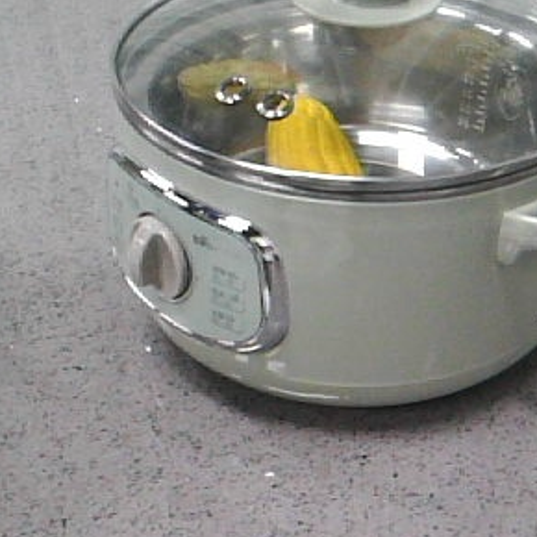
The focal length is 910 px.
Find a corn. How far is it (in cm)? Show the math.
Position in the image: (306, 141)
Endpoints: (267, 129), (346, 137)
Apparent size = √((346 - 267)² + (137 - 129)²) = 79 px
Real size ≈ 4.2 cm
Depth = focal length × real size / apparent size = 910 × 4.2 / 79 = 48.4 cm
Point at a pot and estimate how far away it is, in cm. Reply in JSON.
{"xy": [380, 265], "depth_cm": 37.6}
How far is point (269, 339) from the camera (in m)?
0.404
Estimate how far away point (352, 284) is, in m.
0.382
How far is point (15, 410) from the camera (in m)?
0.460
